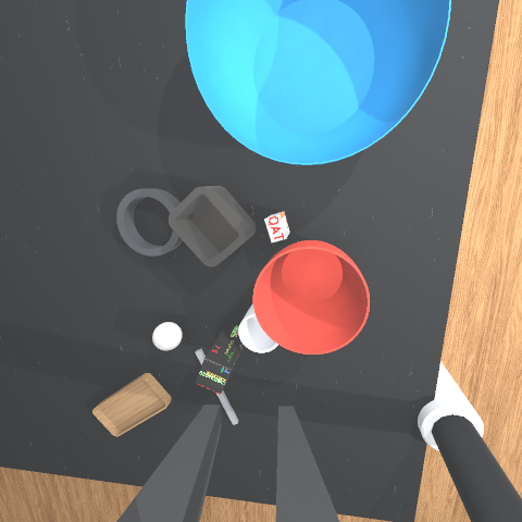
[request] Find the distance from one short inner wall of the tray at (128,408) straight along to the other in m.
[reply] 0.14
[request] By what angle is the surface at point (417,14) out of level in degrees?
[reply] 69
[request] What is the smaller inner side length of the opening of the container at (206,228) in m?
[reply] 0.05
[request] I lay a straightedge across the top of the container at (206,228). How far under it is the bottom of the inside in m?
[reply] 0.06
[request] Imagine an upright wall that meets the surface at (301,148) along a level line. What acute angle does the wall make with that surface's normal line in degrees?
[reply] 52
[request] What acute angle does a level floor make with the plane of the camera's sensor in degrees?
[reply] 19
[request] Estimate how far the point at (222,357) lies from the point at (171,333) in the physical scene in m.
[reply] 0.11
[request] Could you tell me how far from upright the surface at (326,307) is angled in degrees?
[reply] 16
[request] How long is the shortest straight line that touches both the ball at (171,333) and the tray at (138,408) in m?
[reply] 0.08
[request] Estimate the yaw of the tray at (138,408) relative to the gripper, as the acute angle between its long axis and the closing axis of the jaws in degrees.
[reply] 37
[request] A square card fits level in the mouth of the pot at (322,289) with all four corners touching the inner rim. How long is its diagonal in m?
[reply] 0.12
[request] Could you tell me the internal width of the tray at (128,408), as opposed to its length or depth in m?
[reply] 0.07
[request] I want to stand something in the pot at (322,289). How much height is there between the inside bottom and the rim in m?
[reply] 0.11
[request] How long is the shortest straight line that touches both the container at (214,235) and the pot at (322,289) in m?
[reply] 0.04
